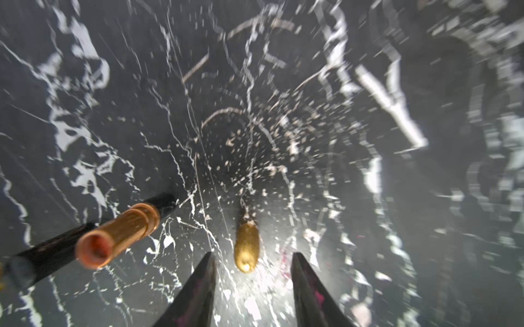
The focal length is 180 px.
What's the distance from the claw tips to the gold cap in centimeters? -> 2.3 centimeters
